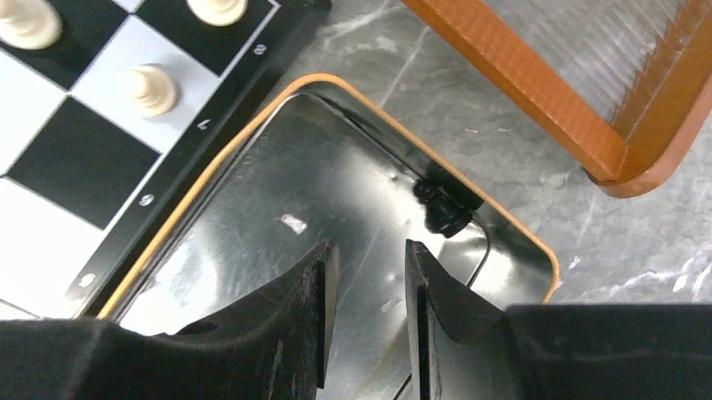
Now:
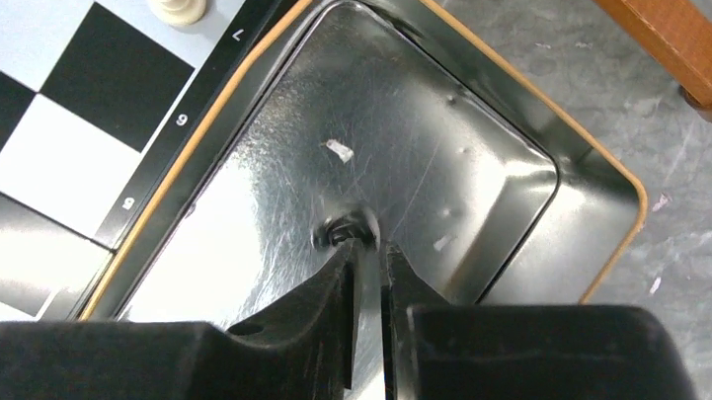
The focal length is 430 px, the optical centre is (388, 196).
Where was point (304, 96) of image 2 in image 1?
[261, 175]
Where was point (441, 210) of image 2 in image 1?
[387, 276]
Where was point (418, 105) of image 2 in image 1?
[365, 182]
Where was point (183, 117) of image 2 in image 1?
[146, 198]
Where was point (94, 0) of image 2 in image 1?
[66, 93]
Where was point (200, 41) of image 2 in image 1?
[168, 130]
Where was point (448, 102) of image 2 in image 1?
[391, 179]
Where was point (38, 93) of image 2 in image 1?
[1, 177]
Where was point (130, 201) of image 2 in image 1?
[91, 277]
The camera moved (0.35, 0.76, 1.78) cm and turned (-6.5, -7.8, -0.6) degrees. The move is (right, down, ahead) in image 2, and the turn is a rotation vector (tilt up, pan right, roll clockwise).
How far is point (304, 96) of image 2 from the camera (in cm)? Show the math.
Same point in image 1: (261, 175)
Lens distortion: small
Corrected for the turn = (261, 175) rotated by (6.5, 7.8, 0.6) degrees = (322, 126)
Shift in y = 126 - 96 = 30 px
Pixels from centre = 126 - 196 = -70 px
Depth = (focal length * move down - pixels from centre * move ahead) / shift = (430 * 0.76 - (-70) * 1.78) / 30 = (326.8 - (-124.6)) / 30 = 451.4 / 30 = 15.0 cm
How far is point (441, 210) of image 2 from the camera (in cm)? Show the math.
Same point in image 1: (387, 276)
Lens distortion: small
Corrected for the turn = (387, 276) rotated by (6.5, 7.8, 0.6) degrees = (445, 227)
Shift in y = 227 - 210 = 17 px
Pixels from centre = 227 - 196 = 31 px
Depth = (focal length * move down - pixels from centre * move ahead) / shift = (430 * 0.76 - 31 * 1.78) / 17 = (326.8 - 55.18) / 17 = 271.62 / 17 = 16.0 cm
